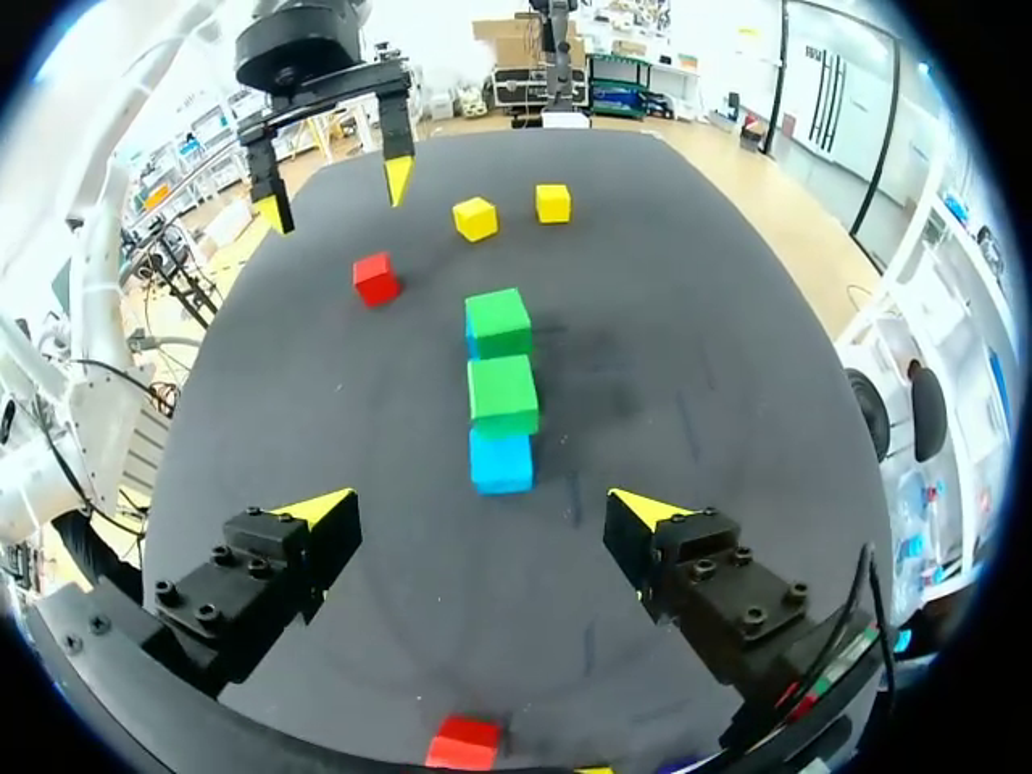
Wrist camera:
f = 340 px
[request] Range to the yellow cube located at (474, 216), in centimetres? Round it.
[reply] 29 centimetres
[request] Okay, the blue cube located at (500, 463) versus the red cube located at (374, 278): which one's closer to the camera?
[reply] The blue cube
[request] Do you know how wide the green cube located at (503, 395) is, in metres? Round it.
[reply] 0.03 metres
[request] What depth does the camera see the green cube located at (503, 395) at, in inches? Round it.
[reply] 6 inches
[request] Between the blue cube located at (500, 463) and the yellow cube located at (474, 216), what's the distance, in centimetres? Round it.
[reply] 23 centimetres
